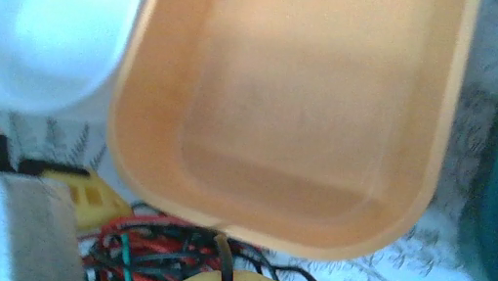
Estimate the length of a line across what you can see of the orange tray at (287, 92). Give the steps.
Physical span ≈ 16.4 cm
Edges: (138, 21), (456, 97)
Span in pixels = √((456 − 138)² + (97 − 21)²) = 327 px
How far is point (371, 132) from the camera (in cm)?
22.9
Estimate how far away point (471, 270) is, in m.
0.20
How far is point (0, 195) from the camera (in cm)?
9.5
